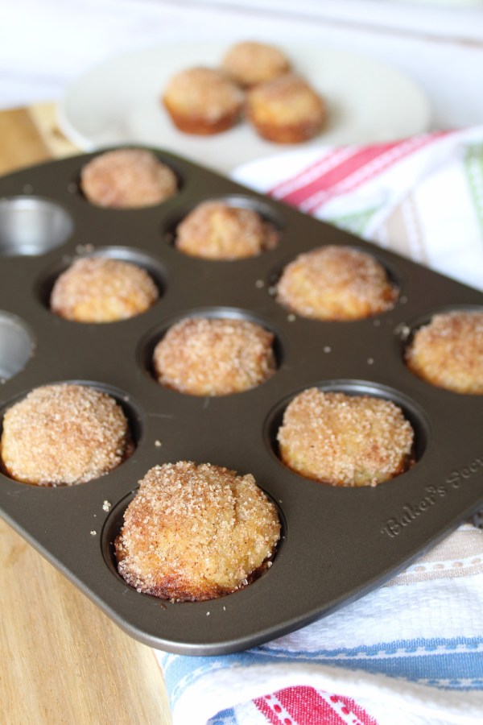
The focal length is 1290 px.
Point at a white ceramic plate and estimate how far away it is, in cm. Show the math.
Position in the image: (149, 123)
Endpoints: (59, 107), (426, 101)
Span in the image = √((426 − 59)² + (107 − 101)²) = 367 px
Real span ≈ 18.2 cm
Depth = focal length × real span ÷ span in the image = 1290 × 18.2 ÷ 367 = 64.0 cm
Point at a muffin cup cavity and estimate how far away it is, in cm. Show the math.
Position in the image: (118, 523)
Endpoints: (101, 542), (279, 555)
Span in the image = √((279 − 101)² + (555 − 542)²) = 178 px
Real span ≈ 5.4 cm
Depth = focal length × real span ÷ span in the image = 1290 × 5.4 ÷ 178 = 39.1 cm
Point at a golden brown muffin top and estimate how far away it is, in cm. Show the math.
Position in the image: (196, 532)
Endpoints: (116, 550), (275, 513)
Span in the image = √((275 − 116)² + (550 − 513)²) = 163 px
Real span ≈ 4.8 cm
Depth = focal length × real span ÷ span in the image = 1290 × 4.8 ÷ 163 = 38.0 cm
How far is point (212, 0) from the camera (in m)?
0.736
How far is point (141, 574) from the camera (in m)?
0.373
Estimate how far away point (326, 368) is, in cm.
44.1
